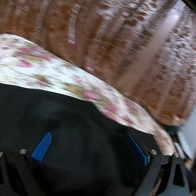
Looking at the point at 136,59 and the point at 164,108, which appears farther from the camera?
the point at 164,108

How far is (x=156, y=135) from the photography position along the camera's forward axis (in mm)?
504

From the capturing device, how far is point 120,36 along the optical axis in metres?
0.411

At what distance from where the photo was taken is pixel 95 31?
0.381m

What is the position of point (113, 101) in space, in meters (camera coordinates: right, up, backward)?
(0.067, -0.017, -0.404)

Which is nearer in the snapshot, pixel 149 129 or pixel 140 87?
pixel 149 129

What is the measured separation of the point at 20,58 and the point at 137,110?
0.677 meters

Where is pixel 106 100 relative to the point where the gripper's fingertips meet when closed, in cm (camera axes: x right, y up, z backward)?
(4.5, 3.4, -23.6)

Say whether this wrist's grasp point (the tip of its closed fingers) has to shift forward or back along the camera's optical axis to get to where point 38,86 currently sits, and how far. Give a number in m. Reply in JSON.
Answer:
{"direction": "forward", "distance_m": 0.066}

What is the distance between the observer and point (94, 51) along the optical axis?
46.6 cm

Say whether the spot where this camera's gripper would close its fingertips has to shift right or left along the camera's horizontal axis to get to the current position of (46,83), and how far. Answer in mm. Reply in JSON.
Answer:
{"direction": "left", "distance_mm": 122}

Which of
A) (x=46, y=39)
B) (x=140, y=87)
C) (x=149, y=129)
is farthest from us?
(x=140, y=87)

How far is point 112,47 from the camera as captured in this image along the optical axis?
45.7cm

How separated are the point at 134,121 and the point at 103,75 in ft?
1.084

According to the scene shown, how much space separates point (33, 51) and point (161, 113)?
1.003 m

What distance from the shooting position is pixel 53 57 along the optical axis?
387 mm

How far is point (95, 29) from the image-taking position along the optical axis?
37.4 centimetres

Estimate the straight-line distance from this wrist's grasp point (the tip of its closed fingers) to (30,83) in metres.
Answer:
0.182

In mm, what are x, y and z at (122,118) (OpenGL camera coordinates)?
(96, -79, -345)

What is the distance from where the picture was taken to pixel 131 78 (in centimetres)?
53.6

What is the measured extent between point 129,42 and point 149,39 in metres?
0.132

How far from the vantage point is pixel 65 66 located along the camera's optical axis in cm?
38.0

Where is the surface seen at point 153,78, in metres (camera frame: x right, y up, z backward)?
(0.432, 0.153, -0.615)

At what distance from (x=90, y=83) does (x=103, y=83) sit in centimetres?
12.1

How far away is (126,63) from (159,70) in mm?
315

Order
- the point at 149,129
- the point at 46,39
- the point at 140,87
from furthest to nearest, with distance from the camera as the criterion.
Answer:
the point at 140,87 → the point at 149,129 → the point at 46,39

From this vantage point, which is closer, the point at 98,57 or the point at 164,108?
the point at 98,57
